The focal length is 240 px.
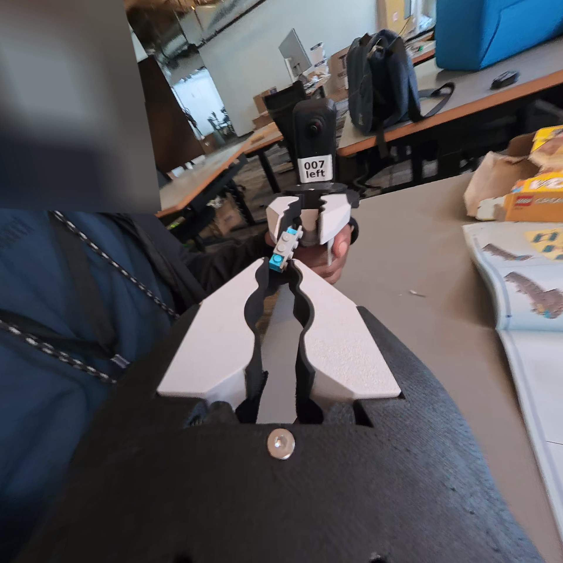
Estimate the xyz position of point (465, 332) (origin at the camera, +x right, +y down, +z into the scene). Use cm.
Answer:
(19.5, 5.4, 25.0)

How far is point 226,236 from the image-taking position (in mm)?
2735

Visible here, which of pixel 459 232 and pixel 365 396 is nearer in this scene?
pixel 365 396

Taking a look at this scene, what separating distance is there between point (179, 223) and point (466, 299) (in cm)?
218.5

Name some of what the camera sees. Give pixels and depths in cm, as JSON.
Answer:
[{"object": "yellow box", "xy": [536, 198], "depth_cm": 29.5}, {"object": "matching label", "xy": [315, 169], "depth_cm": 28.0}]

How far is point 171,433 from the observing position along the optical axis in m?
0.06

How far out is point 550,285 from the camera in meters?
0.22

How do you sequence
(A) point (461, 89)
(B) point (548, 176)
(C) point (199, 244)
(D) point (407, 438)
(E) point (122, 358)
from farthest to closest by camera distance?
(C) point (199, 244) > (A) point (461, 89) > (B) point (548, 176) > (E) point (122, 358) > (D) point (407, 438)

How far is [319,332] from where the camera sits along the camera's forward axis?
83 mm

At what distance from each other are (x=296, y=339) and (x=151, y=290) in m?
0.20

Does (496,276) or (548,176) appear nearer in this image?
(496,276)

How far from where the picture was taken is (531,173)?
0.38 metres

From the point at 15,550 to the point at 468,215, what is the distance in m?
0.58

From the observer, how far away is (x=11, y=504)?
0.17 m

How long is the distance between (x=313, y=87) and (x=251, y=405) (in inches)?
179.32

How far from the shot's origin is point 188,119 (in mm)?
1947

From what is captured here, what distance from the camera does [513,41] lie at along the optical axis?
84.8cm

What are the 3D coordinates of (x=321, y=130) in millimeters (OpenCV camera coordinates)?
(42, -158, 248)
